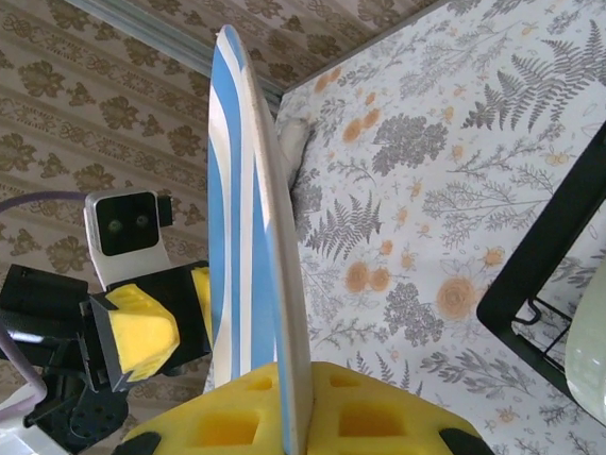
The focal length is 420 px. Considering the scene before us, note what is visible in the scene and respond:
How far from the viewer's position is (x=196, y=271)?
0.943 feet

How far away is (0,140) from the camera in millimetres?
676

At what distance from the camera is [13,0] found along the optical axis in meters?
0.690

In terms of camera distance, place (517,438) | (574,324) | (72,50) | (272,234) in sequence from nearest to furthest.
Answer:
(272,234), (574,324), (517,438), (72,50)

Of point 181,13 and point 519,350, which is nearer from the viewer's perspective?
point 519,350

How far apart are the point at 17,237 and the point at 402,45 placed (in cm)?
69.5

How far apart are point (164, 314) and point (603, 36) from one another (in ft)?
1.416

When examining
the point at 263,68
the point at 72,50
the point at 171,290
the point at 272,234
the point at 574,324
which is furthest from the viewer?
the point at 263,68

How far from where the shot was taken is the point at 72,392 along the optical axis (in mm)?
335

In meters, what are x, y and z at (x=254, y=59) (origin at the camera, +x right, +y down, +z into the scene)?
(-0.102, -0.353, 0.862)

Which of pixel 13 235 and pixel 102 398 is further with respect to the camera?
pixel 13 235

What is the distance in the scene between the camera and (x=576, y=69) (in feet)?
1.249

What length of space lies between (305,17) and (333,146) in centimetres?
23.6

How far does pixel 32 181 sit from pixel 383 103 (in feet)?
1.968

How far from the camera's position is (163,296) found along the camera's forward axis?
0.280 m

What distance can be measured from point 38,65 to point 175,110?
0.815 feet

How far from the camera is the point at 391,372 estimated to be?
0.444 metres

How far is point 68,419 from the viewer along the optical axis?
13.21 inches

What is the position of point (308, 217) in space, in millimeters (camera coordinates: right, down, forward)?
(9, -16, 668)

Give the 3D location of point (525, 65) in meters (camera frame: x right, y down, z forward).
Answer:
(0.229, -0.167, 0.426)

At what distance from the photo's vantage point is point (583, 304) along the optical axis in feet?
0.580

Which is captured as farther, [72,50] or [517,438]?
[72,50]

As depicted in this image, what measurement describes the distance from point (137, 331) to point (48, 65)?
2.331 feet
